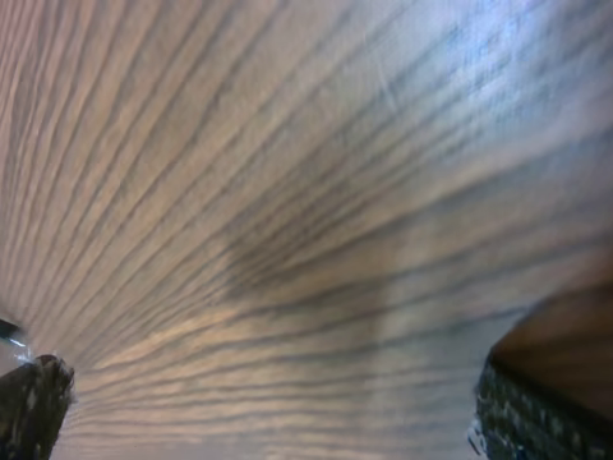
Camera distance of point (0, 145)? A rough figure will do.

19 centimeters

What's the z-distance of point (174, 288) from the camera? A rough figure will do.

16 centimeters

If you stretched a string from point (599, 358) straight to point (452, 205), how long would it be? A rough figure will do.

4 centimeters

From this vantage point, how far off is point (512, 110)? A rough figure will do.

8 centimeters

From the viewpoint of this shot, is point (208, 286) under 11 centimeters away?

No

